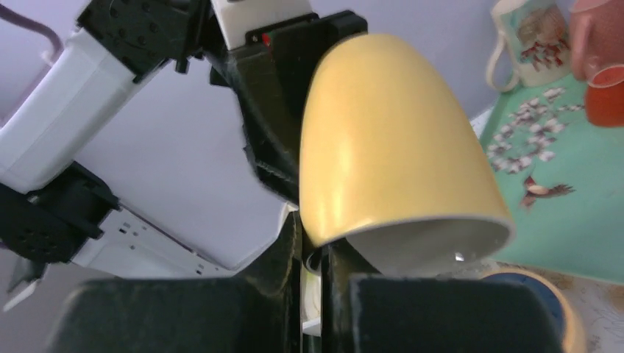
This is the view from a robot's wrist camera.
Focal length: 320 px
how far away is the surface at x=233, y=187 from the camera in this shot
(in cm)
72.9 cm.

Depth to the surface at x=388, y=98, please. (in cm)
12.4 cm.

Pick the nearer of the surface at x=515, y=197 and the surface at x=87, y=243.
The surface at x=87, y=243.

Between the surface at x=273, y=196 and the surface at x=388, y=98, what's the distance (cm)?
63.8 cm.

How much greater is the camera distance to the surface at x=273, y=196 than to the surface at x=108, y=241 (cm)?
39.3 cm.

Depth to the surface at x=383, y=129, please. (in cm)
11.7 cm.

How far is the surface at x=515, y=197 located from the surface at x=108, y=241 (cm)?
50.3 cm.

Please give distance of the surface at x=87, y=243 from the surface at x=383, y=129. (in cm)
36.6 cm.

